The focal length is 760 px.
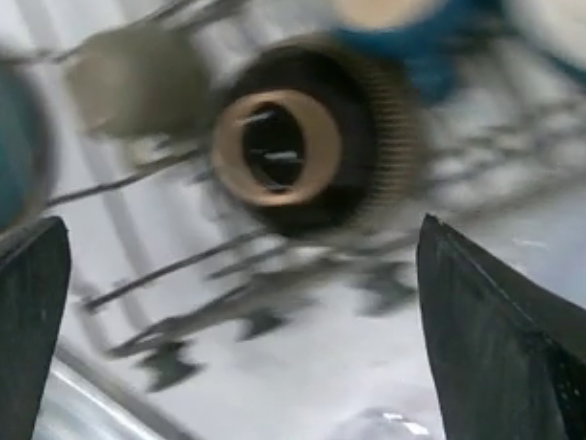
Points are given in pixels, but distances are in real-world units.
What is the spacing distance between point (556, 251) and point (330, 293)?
0.12 metres

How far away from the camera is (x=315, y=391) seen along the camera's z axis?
446 mm

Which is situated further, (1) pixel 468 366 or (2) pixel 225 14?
(2) pixel 225 14

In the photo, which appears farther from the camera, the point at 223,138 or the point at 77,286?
the point at 77,286

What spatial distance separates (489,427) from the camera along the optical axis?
4.17 inches

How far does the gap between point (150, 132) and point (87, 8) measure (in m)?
0.11

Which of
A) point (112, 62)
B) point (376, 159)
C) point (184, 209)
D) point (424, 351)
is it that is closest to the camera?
point (376, 159)

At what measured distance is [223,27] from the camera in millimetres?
421

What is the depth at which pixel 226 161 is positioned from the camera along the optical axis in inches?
14.11

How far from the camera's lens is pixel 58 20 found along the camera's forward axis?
466 millimetres

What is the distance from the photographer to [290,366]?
45.0cm

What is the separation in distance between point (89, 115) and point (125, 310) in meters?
0.14

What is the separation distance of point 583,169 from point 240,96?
167 mm

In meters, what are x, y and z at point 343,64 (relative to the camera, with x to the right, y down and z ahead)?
(0.024, -0.074, 0.351)

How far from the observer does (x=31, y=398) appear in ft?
0.43

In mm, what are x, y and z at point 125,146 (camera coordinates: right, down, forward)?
(-104, -46, 463)

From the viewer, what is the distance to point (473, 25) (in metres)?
0.37

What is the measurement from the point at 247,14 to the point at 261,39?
16mm

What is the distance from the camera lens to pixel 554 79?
358 mm

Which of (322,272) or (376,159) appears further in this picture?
(322,272)

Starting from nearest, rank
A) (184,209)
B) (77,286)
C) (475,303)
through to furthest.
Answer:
1. (475,303)
2. (184,209)
3. (77,286)

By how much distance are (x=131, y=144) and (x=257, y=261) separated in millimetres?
108

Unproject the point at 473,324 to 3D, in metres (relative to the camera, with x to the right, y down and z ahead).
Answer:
(0.026, 0.015, 0.113)
